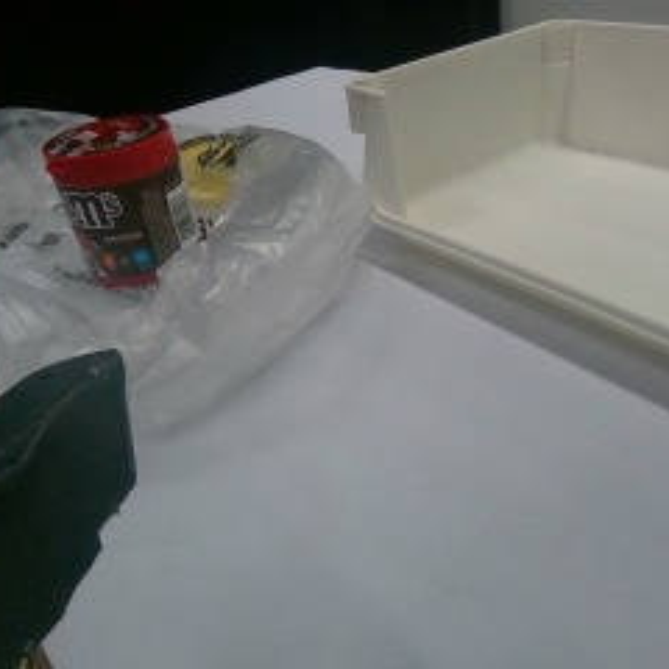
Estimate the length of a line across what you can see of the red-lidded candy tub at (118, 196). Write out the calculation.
True size ~ 5.9 cm
Edge pixels: (71, 221), (181, 180)
Size in the image = sqrt((181 - 71)**2 + (221 - 180)**2) = 117 px
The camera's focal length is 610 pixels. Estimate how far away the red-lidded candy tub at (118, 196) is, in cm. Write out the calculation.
Distance = focal length * true size / size in the image = 610 * 5.9 / 117 = 30.8 cm
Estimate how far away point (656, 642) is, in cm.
15.7
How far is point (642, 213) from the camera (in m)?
0.342
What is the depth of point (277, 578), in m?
0.181
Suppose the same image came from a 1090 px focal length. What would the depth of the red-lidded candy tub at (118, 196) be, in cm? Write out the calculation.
Distance = focal length * true size / size in the image = 1090 * 5.9 / 117 = 55.0 cm
